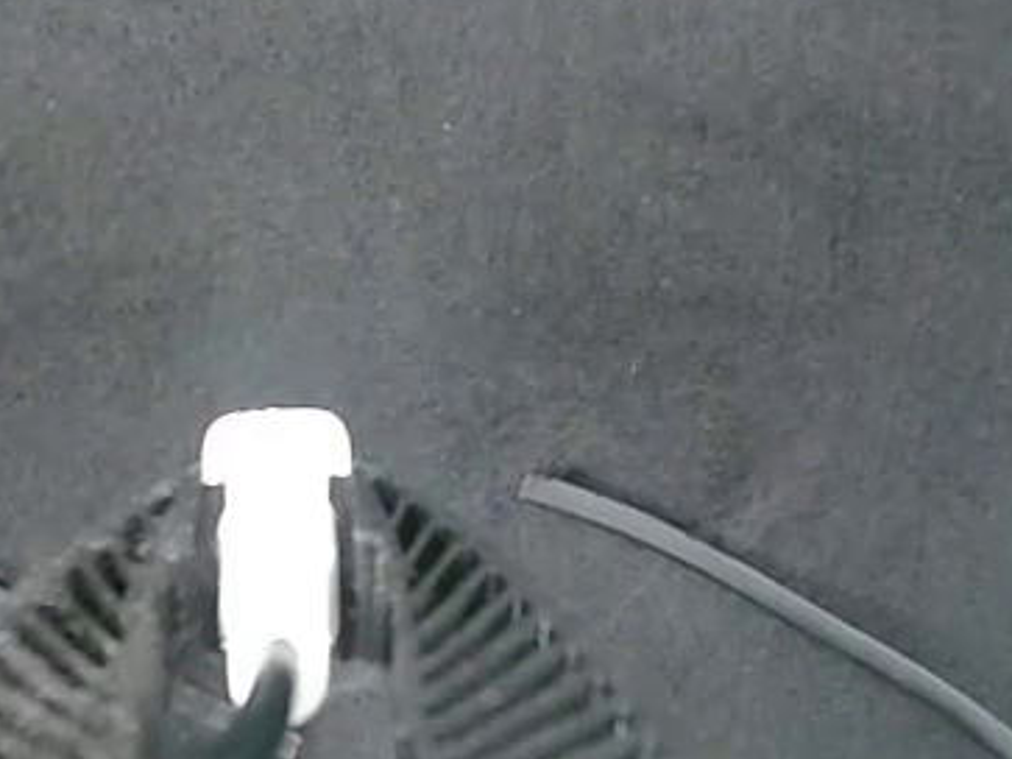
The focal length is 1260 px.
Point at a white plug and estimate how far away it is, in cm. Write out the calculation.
Location: (277, 545)
Edge pixels: (218, 569), (338, 569)
Span in pixels = 338 − 218 = 120 px
True span ≈ 1.1 cm
Distance = focal length × true span ÷ span in pixels = 1260 × 1.1 ÷ 120 = 11.6 cm
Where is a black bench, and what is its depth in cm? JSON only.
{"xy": [653, 59], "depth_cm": 19.3}
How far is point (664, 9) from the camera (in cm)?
19.2
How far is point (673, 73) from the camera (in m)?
0.193
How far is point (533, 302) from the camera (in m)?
0.193
